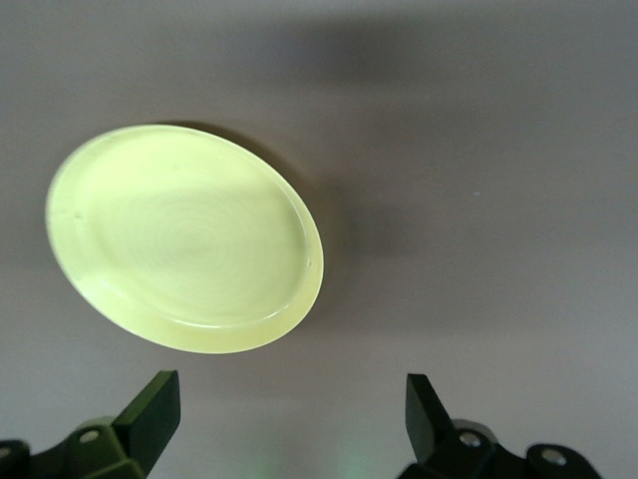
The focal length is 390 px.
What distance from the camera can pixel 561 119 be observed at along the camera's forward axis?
0.224 m

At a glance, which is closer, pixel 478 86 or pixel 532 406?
pixel 478 86

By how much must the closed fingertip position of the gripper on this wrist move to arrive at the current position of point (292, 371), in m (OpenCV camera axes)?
(-0.016, 0.059, 0.188)

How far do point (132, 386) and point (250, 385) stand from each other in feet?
0.387

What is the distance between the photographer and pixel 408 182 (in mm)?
249

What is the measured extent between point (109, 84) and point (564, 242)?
0.312m

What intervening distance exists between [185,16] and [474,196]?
0.658 feet

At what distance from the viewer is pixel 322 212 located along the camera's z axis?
0.264 meters

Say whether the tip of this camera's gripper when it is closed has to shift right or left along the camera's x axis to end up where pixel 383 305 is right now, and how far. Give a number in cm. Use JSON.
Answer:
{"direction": "right", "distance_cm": 6.0}

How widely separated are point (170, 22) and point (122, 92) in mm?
52

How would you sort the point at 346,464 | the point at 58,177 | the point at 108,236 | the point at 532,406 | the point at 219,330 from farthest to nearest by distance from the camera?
1. the point at 346,464
2. the point at 532,406
3. the point at 219,330
4. the point at 108,236
5. the point at 58,177

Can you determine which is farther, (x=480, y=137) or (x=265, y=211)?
(x=265, y=211)

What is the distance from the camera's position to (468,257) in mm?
278

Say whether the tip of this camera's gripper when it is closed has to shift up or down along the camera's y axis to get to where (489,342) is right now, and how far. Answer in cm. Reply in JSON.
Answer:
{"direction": "down", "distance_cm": 2.5}

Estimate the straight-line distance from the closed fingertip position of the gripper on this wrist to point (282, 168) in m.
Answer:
0.137

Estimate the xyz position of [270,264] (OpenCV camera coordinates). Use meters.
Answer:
(-0.038, 0.018, 0.286)

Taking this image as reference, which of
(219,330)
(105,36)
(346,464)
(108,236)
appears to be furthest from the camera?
(346,464)

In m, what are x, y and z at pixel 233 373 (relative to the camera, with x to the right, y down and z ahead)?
(-0.081, 0.123, 0.357)

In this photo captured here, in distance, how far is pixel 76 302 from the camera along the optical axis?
318 millimetres

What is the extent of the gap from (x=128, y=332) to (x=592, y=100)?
1.245 ft

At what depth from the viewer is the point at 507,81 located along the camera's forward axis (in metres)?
0.214

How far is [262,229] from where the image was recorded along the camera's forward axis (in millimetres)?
270

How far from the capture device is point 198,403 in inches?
15.10

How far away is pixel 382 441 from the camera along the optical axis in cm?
40.5

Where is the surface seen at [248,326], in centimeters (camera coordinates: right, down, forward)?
(-5.9, 7.0, 31.3)

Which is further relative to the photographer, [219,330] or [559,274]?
[219,330]

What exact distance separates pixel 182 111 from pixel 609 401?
1.429 feet
